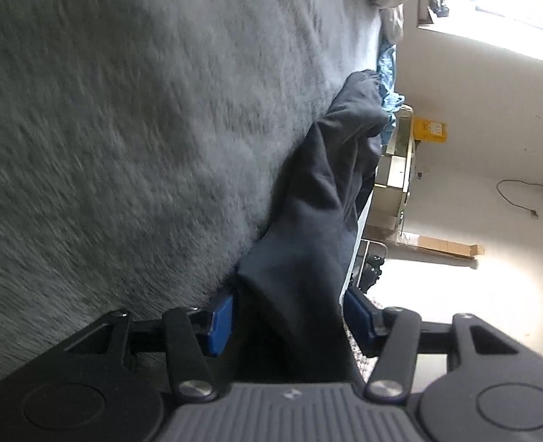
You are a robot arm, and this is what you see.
Give me the range from the camera to the surface at (508,84). I need it in centimetres. Round it. Just the number.
Answer: 166
I'd like the distance from the camera to the surface at (420,166). I need it in centimetres. Round it. Just the number.
Answer: 237
Is the surface at (321,407) nearer the camera than the surface at (258,270), or is it the reverse?
Answer: surface at (321,407)
ok so the surface at (70,276) and the surface at (533,164), which one is further away from the camera in this shot
Answer: surface at (533,164)
If I'm looking through this camera, how far away is the surface at (187,90) (centimetres)? Round it. Just the number.
Answer: 10
How far do you reckon the surface at (420,166) is from the surface at (187,90) (centimetres)? Round it. Just the number.
Answer: 261
